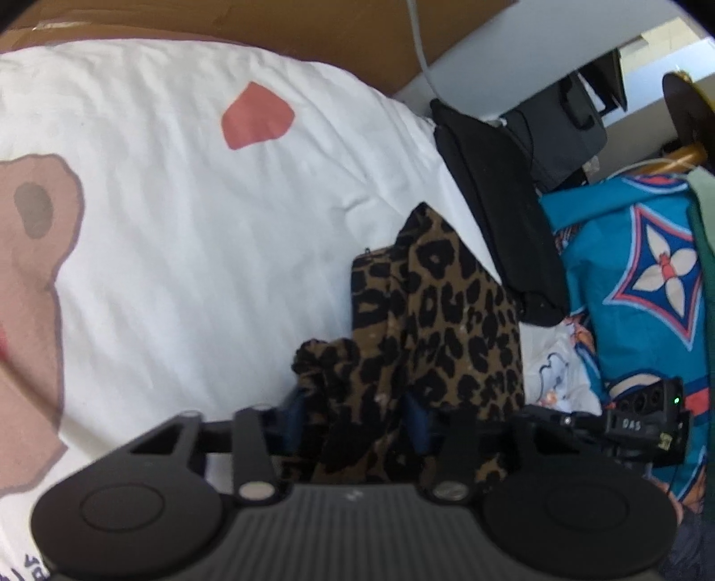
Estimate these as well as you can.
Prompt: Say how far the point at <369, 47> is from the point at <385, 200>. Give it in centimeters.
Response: ~19.8 centimeters

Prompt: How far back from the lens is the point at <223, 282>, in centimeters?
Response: 15.8 centimeters, roughly.

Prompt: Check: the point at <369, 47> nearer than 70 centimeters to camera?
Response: Yep.

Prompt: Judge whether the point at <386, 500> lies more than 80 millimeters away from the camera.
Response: Nope.

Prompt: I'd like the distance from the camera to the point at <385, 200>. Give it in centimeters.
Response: Close to 25.4 centimeters.

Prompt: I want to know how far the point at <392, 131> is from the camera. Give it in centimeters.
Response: Approximately 28.5 centimeters.

